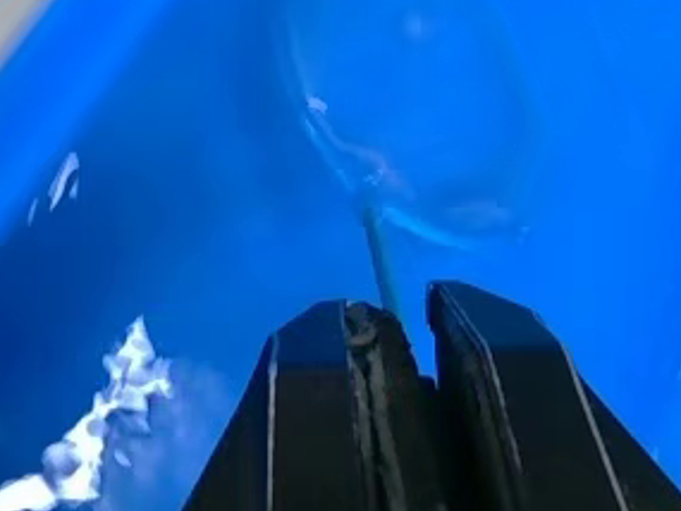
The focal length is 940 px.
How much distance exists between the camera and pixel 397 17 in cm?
18.9

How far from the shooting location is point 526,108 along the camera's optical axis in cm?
20.9

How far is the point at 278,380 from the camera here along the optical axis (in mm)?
72

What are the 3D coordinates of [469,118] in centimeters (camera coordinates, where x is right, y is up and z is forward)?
(2.8, 2.9, 19.9)

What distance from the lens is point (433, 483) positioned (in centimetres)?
6.7

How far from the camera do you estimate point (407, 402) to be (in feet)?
0.24

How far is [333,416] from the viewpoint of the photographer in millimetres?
68

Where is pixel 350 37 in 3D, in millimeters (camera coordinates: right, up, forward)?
(2, 42, 181)

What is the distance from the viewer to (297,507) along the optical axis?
6.1cm

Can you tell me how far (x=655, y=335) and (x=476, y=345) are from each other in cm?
16.3

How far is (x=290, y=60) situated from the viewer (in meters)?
0.17

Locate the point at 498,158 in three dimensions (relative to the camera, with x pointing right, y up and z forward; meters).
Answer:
(0.034, 0.021, 0.203)

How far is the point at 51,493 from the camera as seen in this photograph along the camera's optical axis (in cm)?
14.2
